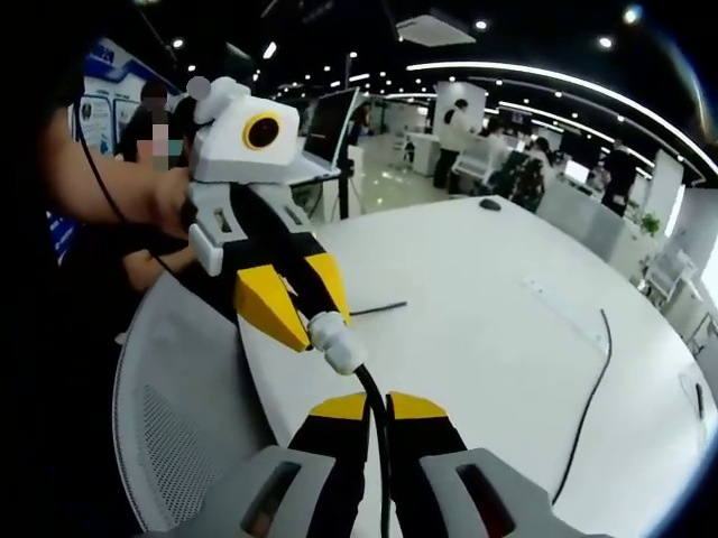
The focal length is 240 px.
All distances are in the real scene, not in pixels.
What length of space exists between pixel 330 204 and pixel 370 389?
207.6 centimetres

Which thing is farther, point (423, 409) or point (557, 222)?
point (557, 222)

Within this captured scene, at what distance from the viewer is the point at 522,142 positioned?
100.14 inches

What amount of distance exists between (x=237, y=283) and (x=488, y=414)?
331mm

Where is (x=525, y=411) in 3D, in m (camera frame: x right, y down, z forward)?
(0.228, 0.195, 0.251)

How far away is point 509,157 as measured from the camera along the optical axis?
208.4cm

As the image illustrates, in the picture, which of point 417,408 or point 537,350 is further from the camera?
point 537,350

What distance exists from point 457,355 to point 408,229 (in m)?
0.411

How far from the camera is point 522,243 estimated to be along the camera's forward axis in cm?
64.5

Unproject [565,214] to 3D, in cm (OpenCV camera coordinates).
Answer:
(89.6, -29.2, 77.9)

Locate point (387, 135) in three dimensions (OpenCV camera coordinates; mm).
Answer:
(413, -3291, 4721)

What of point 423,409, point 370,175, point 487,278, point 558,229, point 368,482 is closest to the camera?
point 423,409

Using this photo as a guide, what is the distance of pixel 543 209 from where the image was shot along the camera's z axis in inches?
34.42

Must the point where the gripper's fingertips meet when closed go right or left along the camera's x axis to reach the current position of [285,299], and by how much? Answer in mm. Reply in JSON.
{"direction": "left", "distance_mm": 47}

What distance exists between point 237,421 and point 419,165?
4378 mm

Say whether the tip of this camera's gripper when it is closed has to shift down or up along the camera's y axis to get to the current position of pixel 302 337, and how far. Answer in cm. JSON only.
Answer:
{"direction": "up", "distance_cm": 3.3}

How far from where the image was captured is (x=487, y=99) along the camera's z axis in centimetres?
424.3

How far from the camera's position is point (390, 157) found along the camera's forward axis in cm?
446.0

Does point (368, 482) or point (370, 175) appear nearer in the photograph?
point (368, 482)

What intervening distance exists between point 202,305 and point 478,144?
3.096 meters

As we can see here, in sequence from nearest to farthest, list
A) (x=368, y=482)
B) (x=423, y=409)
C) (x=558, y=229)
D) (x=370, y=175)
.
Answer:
(x=423, y=409)
(x=368, y=482)
(x=558, y=229)
(x=370, y=175)

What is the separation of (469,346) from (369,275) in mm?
241

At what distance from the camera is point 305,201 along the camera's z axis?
2336mm

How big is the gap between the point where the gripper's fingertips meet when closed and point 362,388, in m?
0.189

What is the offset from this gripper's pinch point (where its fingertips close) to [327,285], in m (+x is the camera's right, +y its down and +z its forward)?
(-0.028, -0.058, 0.008)

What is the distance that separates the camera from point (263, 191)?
0.494ft

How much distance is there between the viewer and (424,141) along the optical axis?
3520mm
